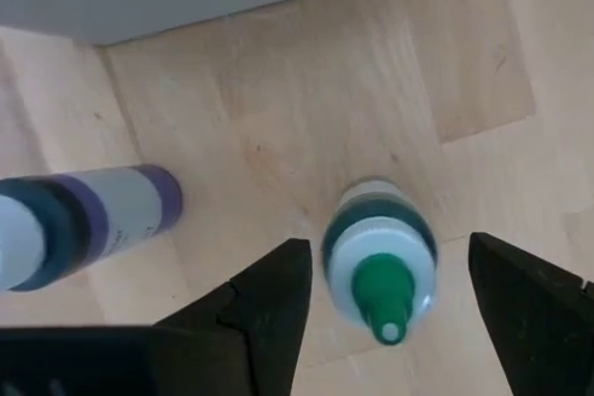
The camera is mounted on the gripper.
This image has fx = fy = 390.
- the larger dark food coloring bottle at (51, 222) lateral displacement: left by 0.098 m
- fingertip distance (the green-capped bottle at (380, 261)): 0.024 m
